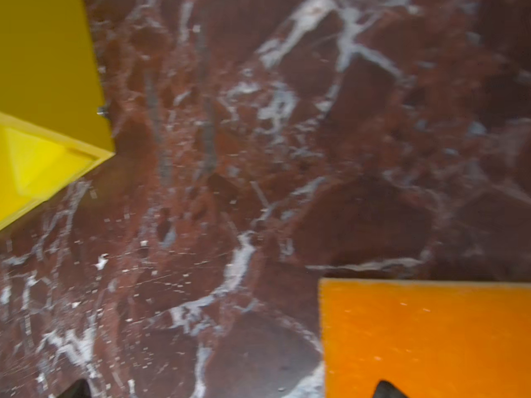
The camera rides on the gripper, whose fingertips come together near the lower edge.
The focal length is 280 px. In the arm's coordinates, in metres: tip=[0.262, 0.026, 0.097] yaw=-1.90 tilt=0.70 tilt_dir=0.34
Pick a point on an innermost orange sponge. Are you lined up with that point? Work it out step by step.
Innermost orange sponge: pixel (514, 361)
Spot straight below the gripper: (292, 327)
Error right in the image ≈ 0.095 m
Error up in the image ≈ 0.002 m
Image right, in the arm's axes = (cos(yaw), sin(yaw)) = (cos(-1.90), sin(-1.90)) = (-0.323, -0.946)
Image up, in the arm's axes = (-sin(yaw), cos(yaw)) = (0.946, -0.323)
Move = error right × image right + error up × image up = 0.095 × (-0.323, -0.946) + 0.002 × (0.946, -0.323) = (-0.029, -0.091) m
Goal = tip + move = (0.262, 0.026) + (-0.029, -0.091) = (0.233, -0.065) m
Length of the move = √((-0.029)² + (-0.091)²) = 0.096 m
Lined up (within 0.02 m)? 0.096 ≥ 0.02, so no
